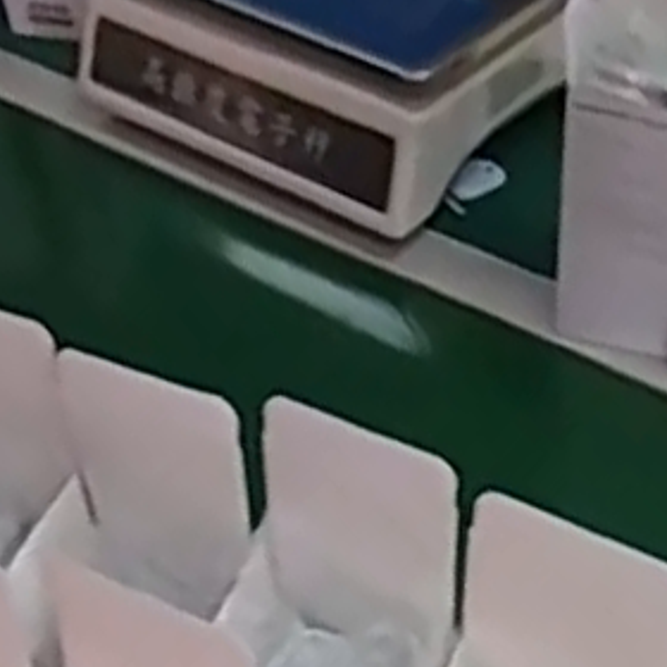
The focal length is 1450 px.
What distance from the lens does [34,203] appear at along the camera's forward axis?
4.162ft

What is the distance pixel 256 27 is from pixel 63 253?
0.45 metres

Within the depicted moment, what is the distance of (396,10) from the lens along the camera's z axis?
3.071 ft

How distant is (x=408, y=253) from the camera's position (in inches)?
34.32

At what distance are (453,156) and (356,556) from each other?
0.43 m

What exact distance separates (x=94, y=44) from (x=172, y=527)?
55.4cm

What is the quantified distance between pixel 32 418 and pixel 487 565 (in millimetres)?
166

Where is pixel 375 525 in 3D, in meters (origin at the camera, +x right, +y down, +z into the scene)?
(0.014, 0.064, 0.482)

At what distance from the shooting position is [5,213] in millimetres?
1317

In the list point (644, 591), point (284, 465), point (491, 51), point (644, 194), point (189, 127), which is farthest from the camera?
point (189, 127)

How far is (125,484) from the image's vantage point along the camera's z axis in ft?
1.61

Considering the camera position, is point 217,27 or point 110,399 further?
point 217,27

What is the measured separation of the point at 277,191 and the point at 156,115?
0.312ft

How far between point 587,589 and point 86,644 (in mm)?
158

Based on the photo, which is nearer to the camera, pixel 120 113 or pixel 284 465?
pixel 284 465

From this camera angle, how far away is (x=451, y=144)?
2.812ft

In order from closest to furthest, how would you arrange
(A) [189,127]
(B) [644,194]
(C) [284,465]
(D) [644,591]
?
(D) [644,591]
(C) [284,465]
(B) [644,194]
(A) [189,127]

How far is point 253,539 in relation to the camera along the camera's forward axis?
1.531ft

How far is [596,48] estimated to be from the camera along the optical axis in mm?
715

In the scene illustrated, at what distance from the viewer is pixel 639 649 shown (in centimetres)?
39.3

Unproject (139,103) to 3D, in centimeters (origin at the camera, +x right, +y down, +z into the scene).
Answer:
(-12.2, -14.5, 94.5)

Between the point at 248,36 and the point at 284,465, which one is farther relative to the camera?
the point at 248,36

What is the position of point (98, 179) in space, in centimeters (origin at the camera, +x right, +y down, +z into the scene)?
(-18.3, -12.0, 117.9)
